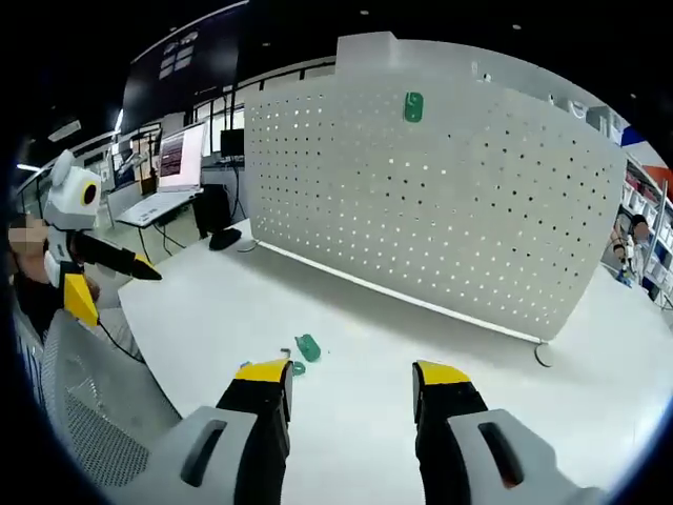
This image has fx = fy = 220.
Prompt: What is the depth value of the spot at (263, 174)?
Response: 428 mm.

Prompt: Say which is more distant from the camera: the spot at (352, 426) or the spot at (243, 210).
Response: The spot at (243, 210), by depth.

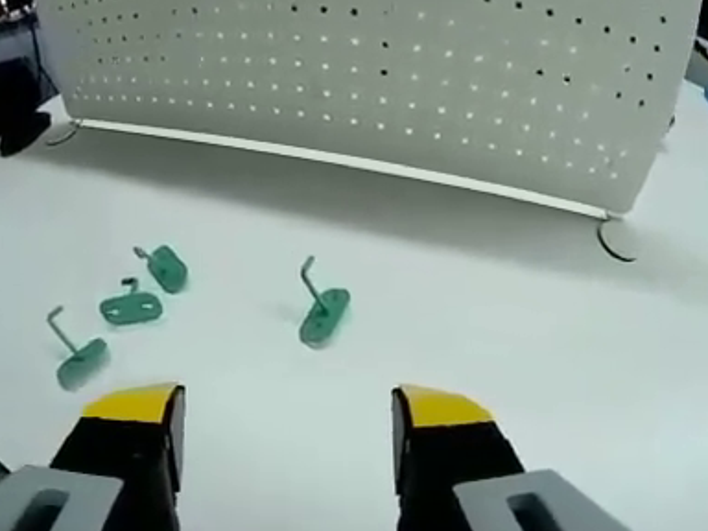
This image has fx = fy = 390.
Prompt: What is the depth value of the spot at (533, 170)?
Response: 329 mm.

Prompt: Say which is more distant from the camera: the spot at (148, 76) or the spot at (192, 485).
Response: The spot at (148, 76), by depth.

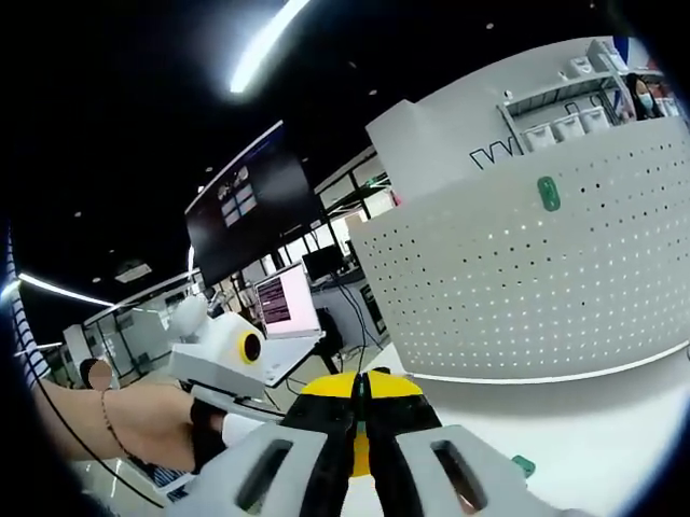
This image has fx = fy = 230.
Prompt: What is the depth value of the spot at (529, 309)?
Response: 268 mm.

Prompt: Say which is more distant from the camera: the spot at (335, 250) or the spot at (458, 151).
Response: The spot at (335, 250), by depth.

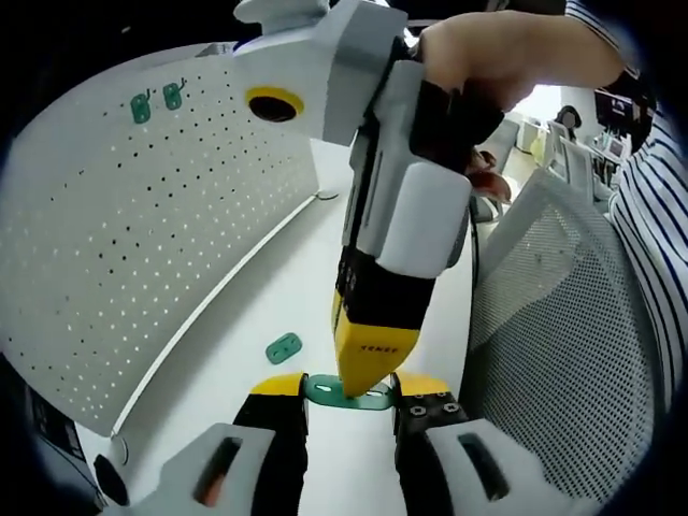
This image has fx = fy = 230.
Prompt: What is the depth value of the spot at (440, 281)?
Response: 291 mm.

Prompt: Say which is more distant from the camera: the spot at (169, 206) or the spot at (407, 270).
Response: The spot at (169, 206), by depth.

